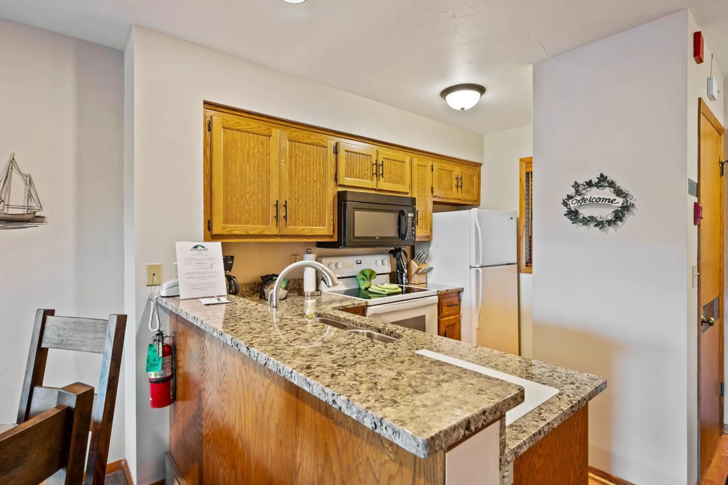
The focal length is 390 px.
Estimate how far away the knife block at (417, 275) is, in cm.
352.3
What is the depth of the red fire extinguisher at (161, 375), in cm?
181.1
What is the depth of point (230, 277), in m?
2.279
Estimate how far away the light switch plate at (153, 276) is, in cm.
198.9
